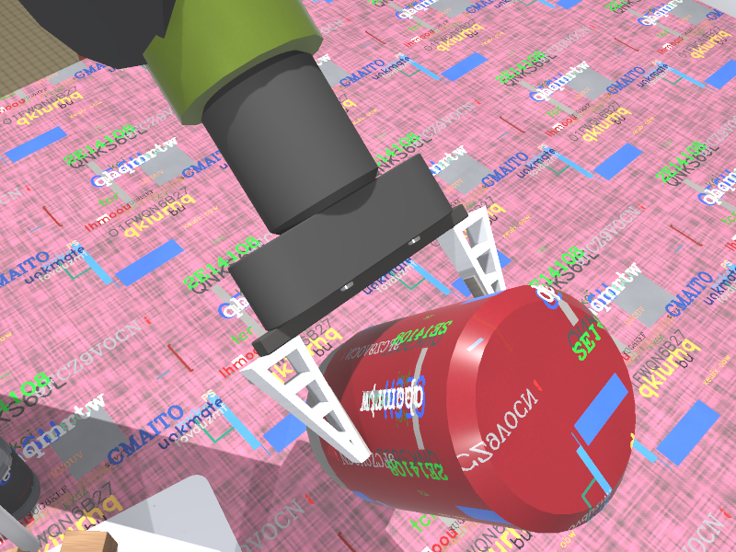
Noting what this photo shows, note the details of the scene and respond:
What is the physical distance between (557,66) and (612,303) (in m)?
0.363

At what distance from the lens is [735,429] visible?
60.6 centimetres

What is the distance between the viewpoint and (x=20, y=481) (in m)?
0.533

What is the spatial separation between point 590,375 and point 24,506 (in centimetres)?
48.1

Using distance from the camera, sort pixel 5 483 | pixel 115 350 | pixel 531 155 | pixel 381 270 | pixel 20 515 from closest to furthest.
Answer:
pixel 381 270, pixel 5 483, pixel 20 515, pixel 115 350, pixel 531 155

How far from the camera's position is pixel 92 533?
517 mm

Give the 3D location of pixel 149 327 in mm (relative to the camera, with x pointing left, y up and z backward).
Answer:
(200, -48, -660)

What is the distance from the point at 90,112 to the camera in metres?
0.840

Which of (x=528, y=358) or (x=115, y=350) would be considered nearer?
(x=528, y=358)

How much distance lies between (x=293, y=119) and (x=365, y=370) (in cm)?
9.2

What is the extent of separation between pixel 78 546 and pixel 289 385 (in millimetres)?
361

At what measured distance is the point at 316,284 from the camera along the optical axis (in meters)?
0.238

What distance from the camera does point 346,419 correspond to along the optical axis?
246 millimetres

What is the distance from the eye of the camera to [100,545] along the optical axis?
512 millimetres

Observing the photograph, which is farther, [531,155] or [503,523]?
[531,155]

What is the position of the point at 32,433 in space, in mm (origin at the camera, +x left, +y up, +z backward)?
(278, -131, -596)

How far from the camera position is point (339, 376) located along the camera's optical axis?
0.278 metres

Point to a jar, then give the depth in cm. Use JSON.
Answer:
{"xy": [486, 411], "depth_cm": 20.8}
